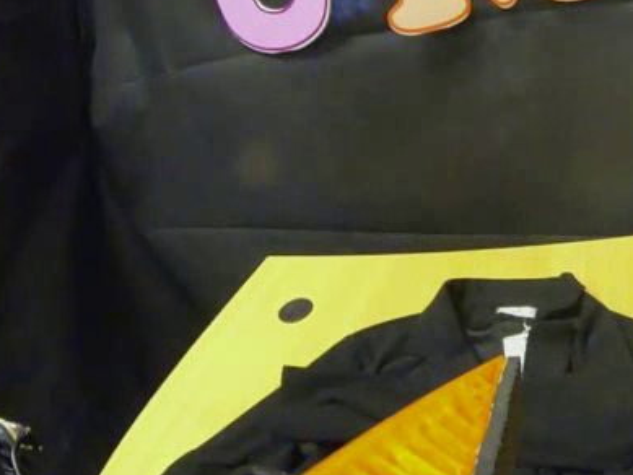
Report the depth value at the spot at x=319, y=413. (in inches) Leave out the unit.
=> 19.7
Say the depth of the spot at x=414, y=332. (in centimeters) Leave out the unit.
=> 55.7
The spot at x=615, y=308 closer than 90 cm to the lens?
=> yep
